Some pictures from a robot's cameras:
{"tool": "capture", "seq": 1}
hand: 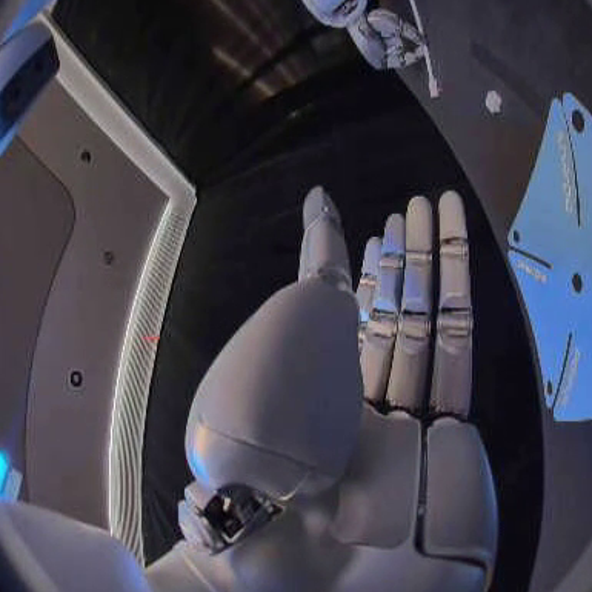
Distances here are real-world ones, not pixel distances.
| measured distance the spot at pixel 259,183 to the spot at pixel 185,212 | 0.674 metres |
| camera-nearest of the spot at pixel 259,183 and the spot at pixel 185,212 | the spot at pixel 259,183 |
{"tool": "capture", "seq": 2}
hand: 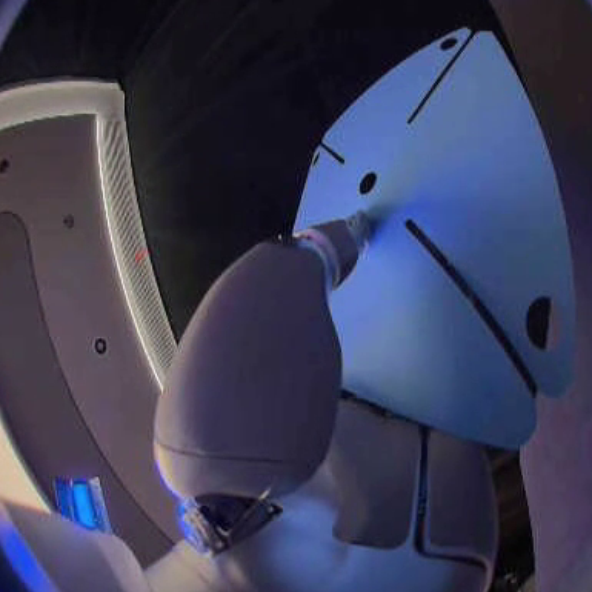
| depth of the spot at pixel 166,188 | 0.820 metres |
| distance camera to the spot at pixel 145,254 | 1.095 metres |
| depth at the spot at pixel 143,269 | 1.105 metres |
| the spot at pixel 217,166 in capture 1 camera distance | 1.424 metres |
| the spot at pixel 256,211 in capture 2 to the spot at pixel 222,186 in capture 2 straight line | 0.162 metres |
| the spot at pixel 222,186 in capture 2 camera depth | 0.670 metres |
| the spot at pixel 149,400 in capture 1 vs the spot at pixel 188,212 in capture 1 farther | the spot at pixel 188,212 in capture 1 |
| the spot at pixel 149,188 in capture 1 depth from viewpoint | 1.174 metres |
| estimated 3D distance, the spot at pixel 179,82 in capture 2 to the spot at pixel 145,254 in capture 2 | 0.822 metres |
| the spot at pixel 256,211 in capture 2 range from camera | 0.641 metres |
